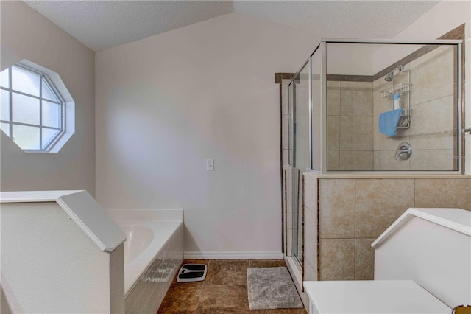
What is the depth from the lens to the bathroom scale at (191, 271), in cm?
207.4
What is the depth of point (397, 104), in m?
1.732
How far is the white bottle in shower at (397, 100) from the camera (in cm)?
177.7
